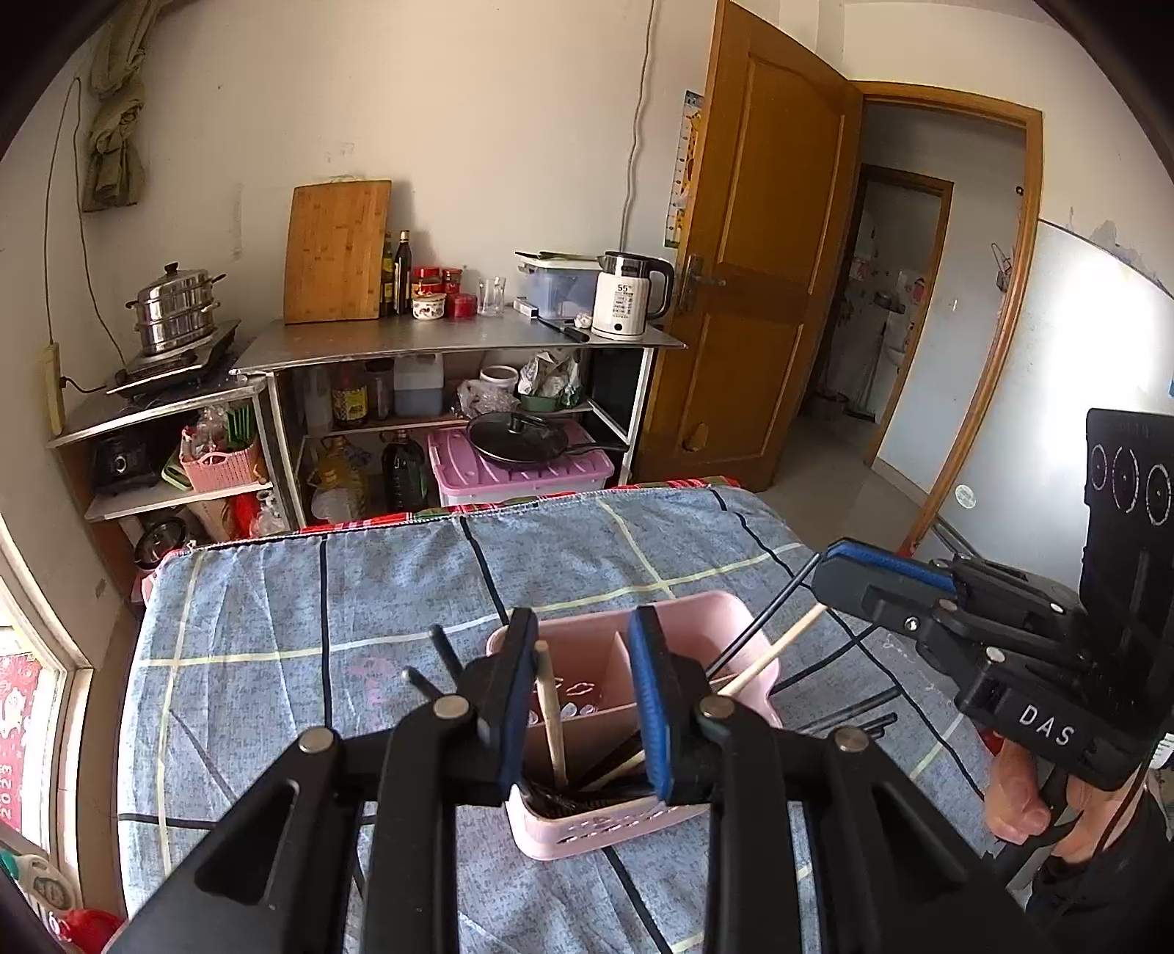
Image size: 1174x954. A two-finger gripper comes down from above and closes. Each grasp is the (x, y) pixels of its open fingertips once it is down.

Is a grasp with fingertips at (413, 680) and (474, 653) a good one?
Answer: Yes

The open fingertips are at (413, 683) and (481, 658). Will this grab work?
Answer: Yes

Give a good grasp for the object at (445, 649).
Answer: [[423, 682], [470, 660]]

